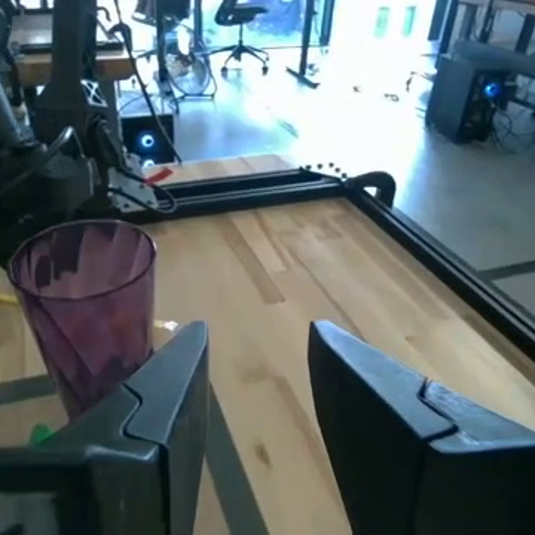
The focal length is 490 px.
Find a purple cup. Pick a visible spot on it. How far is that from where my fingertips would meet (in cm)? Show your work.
Where the fingertips would meet: pixel (270, 346), depth ≈ 10.9 cm
Purple cup: pixel (82, 266), depth ≈ 34.0 cm
Forward = object depth − fingertip depth = 34.0 − 10.9 = 23.1 cm
Right of the fingertips ≈ -11.0 cm
Down from the fingertips ≈ -1.7 cm
Straight-line distance = √(forward² + right² + down²) = √(23.1² + (-11.0)² + (-1.7)²) = 25.6 cm
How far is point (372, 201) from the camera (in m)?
0.677
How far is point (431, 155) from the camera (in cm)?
300.0
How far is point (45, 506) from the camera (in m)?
0.034
